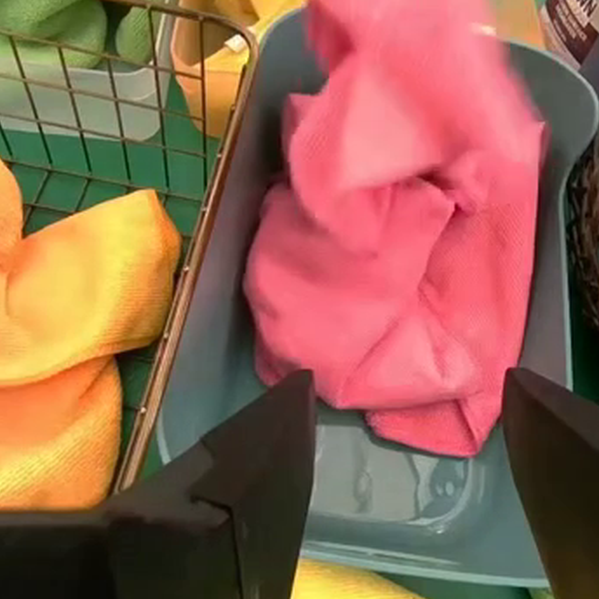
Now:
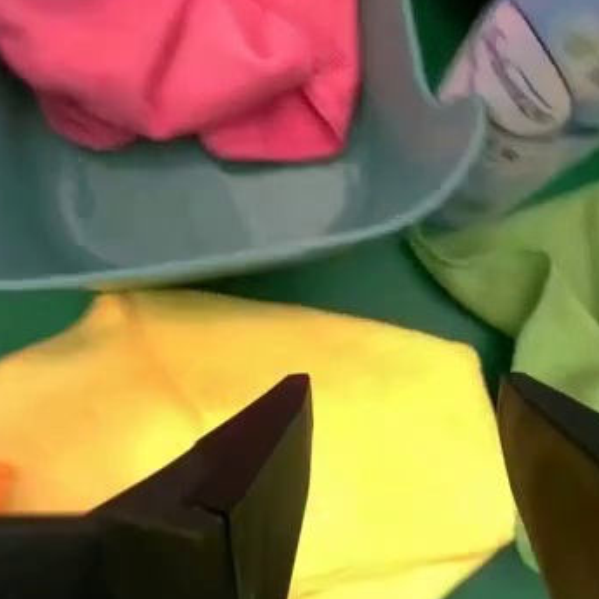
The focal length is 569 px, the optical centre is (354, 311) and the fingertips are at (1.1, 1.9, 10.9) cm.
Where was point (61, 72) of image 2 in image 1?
[291, 348]
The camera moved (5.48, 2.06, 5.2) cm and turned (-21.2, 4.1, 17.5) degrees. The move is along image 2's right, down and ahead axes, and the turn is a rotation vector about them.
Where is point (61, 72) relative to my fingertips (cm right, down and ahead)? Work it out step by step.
Match in image 1: (291, 348)
Lens distortion: small
Corrected for the turn = (291, 348) rotated by (21.2, -4.1, -17.5) degrees = (228, 160)
Shift in x = 228 - 61 = 167 px
Pixels from centre = 228 - 354 = -126 px
Depth = (focal length * move right - pixels from centre * move ahead) / shift = (569 * 5.48 - (-126) * 5.2) / 167 = (3118.12 - (-655.2)) / 167 = 3773.32 / 167 = 22.6 cm
Right of the camera ~ -11.8 cm
Down from the camera ~ -9.6 cm
Offset = (right, down, depth) - fingertips = (-11.8, -9.6, 22.6) - (1.1, 1.9, 10.9) = (-12.9, -11.5, 11.7) cm
Between the fingers? no
